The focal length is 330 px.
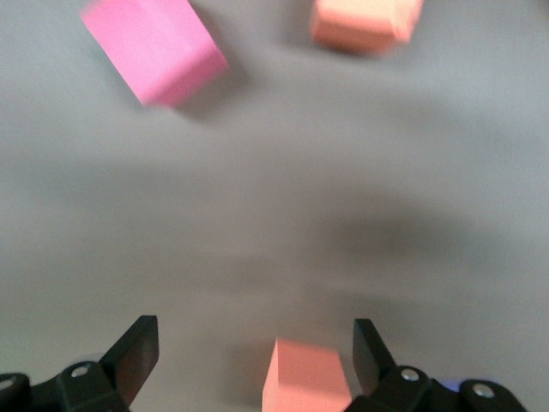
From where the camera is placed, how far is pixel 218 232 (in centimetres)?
28.7

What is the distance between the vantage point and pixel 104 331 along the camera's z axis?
1.015 feet

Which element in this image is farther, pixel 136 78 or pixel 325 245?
pixel 325 245

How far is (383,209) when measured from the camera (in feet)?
0.923

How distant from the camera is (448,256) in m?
0.290

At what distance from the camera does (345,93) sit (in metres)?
0.262

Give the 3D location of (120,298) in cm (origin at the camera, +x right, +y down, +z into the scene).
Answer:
(-14.3, 8.1, 30.2)

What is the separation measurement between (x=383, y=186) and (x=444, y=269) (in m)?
0.095

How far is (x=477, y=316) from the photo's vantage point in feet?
0.989

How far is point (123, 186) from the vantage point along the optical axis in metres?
0.280

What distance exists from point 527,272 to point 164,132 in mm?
336

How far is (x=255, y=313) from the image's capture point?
303mm

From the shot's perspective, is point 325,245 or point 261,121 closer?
point 261,121

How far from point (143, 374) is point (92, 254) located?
0.640 ft

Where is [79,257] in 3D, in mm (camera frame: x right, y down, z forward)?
(-176, 42, 294)

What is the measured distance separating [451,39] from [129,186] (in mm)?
283

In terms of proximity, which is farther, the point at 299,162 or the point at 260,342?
the point at 260,342

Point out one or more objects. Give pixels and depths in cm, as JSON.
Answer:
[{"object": "orange block", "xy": [304, 378], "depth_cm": 26.8}]
